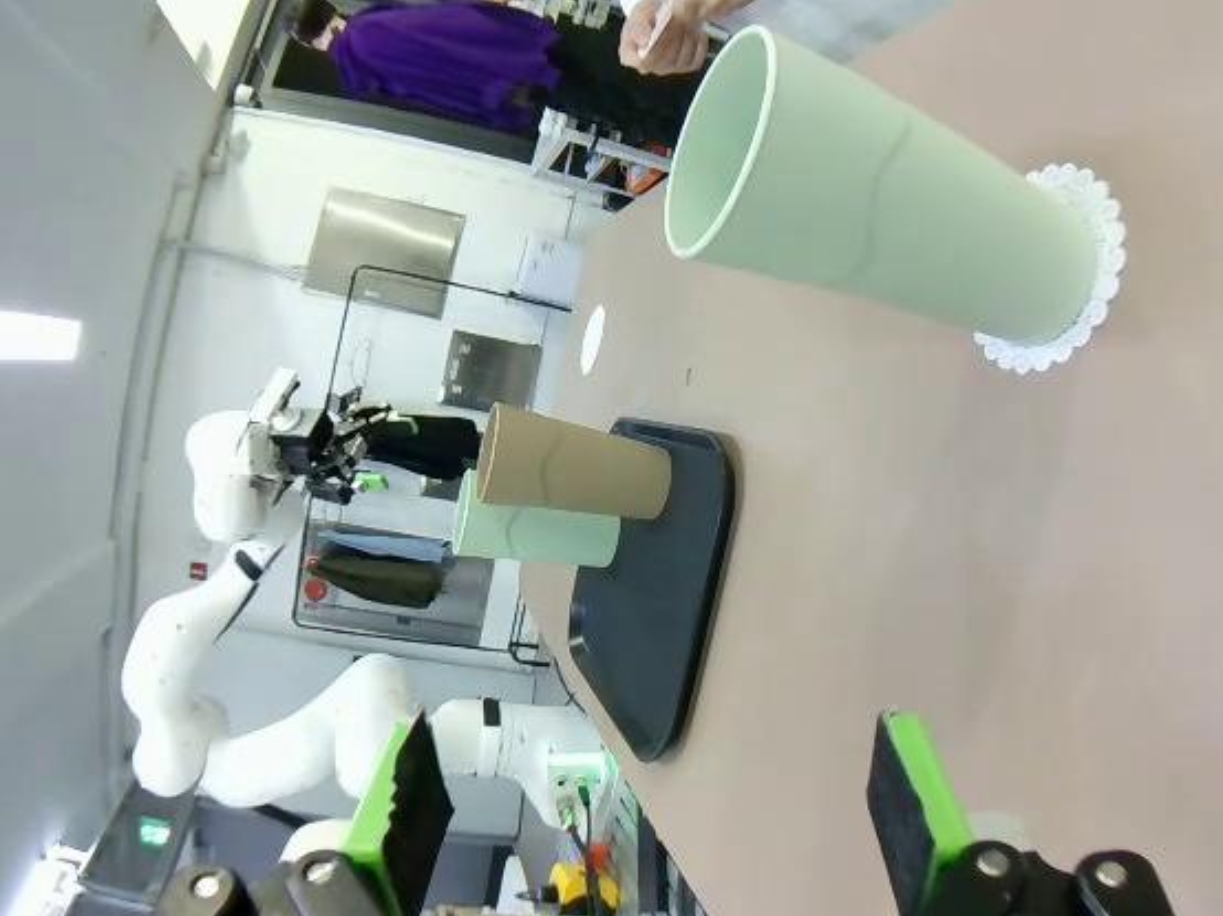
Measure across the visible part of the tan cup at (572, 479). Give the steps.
Physical size ≈ 7.0 cm
Edges: (566, 508), (585, 426)
Apparent size = sqrt((585 - 566)^2 + (508 - 426)^2) = 84 px
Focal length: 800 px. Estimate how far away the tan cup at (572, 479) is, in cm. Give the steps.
Distance from the camera = focal length * physical size / apparent size = 800 * 7.0 / 84 = 66.7 cm
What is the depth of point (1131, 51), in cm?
25.7
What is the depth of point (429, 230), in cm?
423.4
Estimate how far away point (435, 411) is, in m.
4.33
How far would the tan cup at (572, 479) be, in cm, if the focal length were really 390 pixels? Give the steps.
Distance from the camera = focal length * physical size / apparent size = 390 * 7.0 / 84 = 32.5 cm
